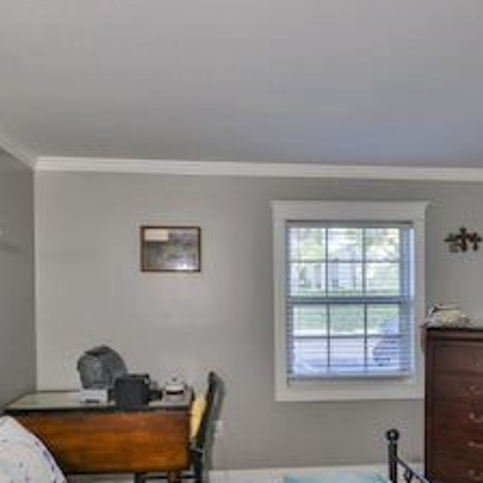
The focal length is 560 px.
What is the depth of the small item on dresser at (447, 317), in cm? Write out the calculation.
Edge pixels: (425, 317), (469, 317)
Real size ≈ 31.3 cm
Size in pixels = 469 - 425 = 44 px
Distance = focal length × real size / size in pixels = 560 × 31.3 / 44 = 398.4 cm
